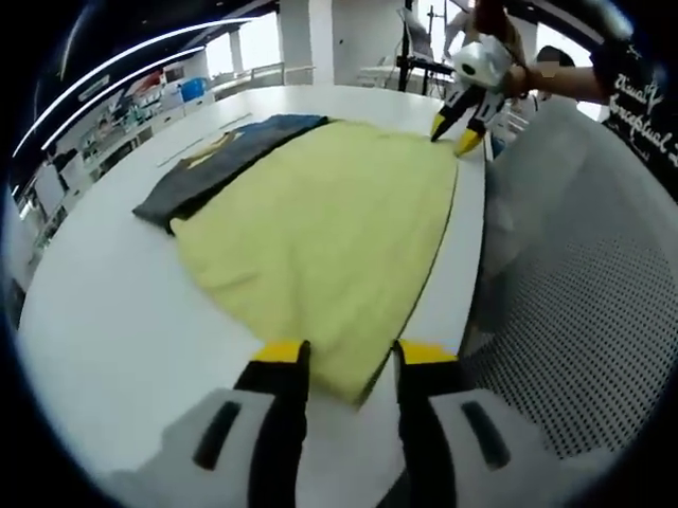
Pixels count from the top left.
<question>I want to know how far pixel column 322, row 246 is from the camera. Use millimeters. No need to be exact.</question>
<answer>Approx. 182 millimetres</answer>
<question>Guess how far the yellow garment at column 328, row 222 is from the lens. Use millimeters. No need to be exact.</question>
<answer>Approx. 199 millimetres</answer>
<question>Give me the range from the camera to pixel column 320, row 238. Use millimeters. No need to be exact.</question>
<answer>Approx. 187 millimetres</answer>
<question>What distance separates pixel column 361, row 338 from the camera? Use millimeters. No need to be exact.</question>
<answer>Approx. 135 millimetres</answer>
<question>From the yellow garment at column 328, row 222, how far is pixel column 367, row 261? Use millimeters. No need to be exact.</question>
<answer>Approx. 54 millimetres</answer>
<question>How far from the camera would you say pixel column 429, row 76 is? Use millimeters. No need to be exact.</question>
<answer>Approx. 1465 millimetres</answer>
